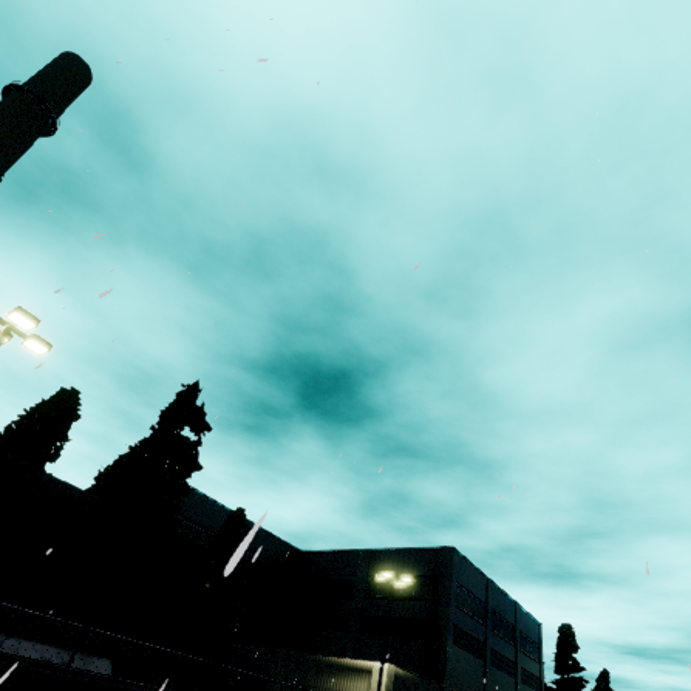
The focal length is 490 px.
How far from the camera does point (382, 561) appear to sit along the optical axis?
41.2 metres

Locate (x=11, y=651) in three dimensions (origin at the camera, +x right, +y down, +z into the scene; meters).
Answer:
(-4.93, 4.62, 6.99)

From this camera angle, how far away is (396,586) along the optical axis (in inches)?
1539

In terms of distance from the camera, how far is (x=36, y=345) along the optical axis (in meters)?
16.1

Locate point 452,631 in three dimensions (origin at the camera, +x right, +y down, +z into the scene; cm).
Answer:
(814, 2201, 3477)

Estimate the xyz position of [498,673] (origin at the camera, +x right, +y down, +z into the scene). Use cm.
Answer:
(1367, 2951, 4022)

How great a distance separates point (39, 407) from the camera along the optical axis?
1162 inches

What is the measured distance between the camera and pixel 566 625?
2586 inches

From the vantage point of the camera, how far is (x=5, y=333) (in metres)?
15.5

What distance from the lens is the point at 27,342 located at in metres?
16.1

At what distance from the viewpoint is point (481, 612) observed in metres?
40.5

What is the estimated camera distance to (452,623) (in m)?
35.0
